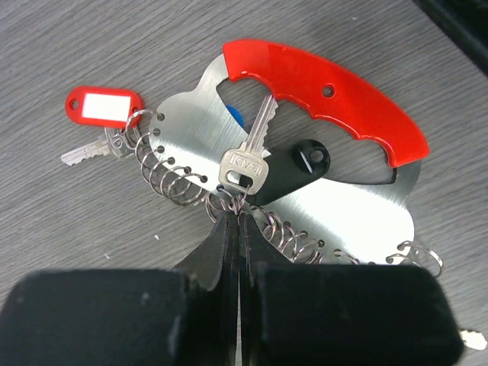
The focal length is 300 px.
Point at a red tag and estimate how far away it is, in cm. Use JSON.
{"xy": [95, 106], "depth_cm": 16.8}
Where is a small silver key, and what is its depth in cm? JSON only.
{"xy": [245, 160], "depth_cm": 15.4}
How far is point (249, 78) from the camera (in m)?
0.16
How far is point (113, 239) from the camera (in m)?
0.18
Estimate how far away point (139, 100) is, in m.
0.17
